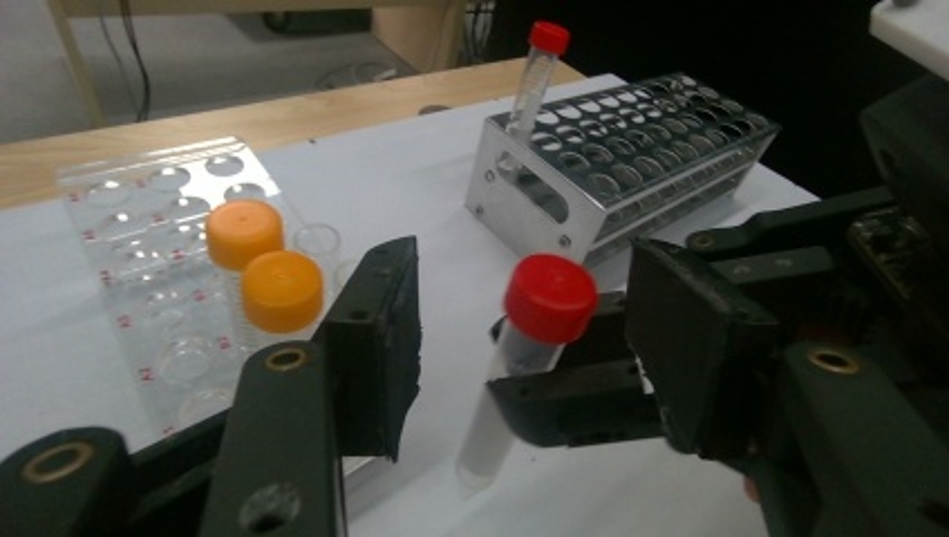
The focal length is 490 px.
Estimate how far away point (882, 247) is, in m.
0.122
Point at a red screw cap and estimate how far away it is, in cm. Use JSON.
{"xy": [551, 287], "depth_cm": 11.3}
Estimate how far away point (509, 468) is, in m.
0.228
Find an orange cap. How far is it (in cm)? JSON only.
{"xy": [280, 278], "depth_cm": 12.6}
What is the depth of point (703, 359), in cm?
7.4
